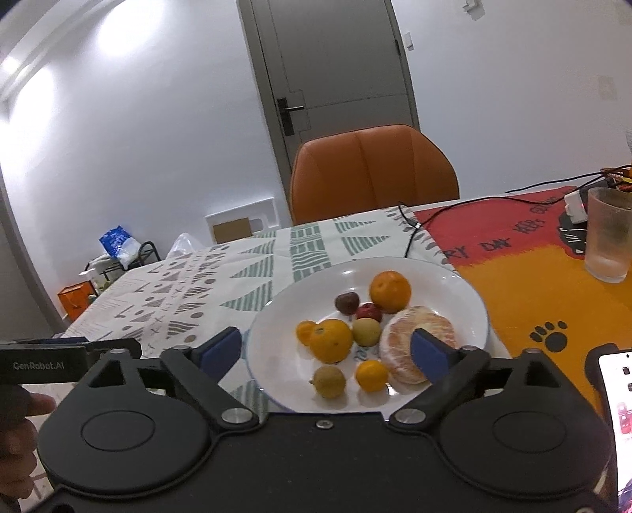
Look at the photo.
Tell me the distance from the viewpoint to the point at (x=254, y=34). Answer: 4 feet
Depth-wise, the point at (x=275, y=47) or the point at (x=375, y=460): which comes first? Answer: the point at (x=375, y=460)
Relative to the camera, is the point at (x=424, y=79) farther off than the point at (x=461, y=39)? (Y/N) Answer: Y
